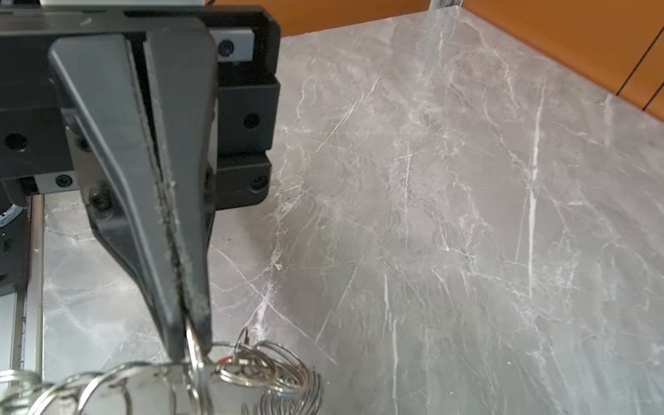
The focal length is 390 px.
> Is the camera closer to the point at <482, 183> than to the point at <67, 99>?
nope
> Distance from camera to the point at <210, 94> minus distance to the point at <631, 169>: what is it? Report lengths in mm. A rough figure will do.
My estimate is -391 mm.
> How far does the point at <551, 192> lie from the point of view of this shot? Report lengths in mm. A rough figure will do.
Looks like 453 mm.
